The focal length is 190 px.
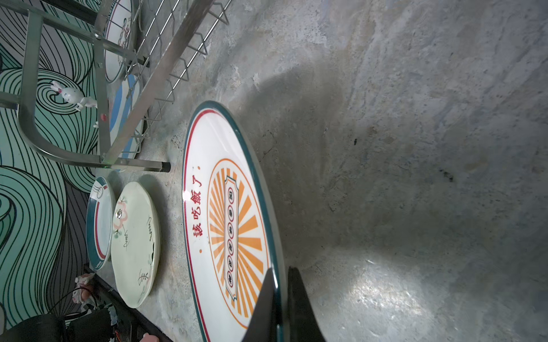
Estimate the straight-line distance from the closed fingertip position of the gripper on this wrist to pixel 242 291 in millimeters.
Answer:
69

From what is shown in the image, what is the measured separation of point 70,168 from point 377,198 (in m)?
0.828

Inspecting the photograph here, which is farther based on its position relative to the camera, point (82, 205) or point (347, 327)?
point (82, 205)

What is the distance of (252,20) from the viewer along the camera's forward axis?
0.737 feet

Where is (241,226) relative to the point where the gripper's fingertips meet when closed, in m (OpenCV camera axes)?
(-0.029, -0.010, 0.049)

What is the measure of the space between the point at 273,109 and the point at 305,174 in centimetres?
7.4

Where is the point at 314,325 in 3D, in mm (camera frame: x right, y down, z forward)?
(10, 47, 61)

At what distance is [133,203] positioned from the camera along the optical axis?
1.222ft

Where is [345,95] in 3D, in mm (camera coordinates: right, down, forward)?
(52, -56, 157)

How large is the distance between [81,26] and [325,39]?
2.856ft

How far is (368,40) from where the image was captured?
0.149 m

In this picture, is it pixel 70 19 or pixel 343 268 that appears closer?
pixel 343 268

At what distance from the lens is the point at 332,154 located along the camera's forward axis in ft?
0.526

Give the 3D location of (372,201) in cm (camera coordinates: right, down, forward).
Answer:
(6.6, 2.3, 14.1)

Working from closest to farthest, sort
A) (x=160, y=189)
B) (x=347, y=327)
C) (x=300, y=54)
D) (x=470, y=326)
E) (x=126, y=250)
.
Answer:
(x=470, y=326) → (x=347, y=327) → (x=300, y=54) → (x=160, y=189) → (x=126, y=250)

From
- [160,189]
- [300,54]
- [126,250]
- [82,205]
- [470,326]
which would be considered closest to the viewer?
[470,326]

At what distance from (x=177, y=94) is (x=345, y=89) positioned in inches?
11.16

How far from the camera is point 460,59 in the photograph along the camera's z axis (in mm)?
118

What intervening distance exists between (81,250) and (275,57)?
0.789m

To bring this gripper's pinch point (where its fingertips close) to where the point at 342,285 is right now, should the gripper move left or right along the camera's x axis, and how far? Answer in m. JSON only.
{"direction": "right", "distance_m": 0.048}

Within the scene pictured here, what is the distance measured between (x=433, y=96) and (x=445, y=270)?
0.334 feet

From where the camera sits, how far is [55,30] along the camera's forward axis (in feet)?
1.868

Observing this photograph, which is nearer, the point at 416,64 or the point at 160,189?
the point at 416,64

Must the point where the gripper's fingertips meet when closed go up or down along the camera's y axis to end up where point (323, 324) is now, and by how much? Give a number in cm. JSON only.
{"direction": "down", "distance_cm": 6.9}

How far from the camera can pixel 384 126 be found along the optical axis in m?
0.140

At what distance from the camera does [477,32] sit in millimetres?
114

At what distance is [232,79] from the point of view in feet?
0.786
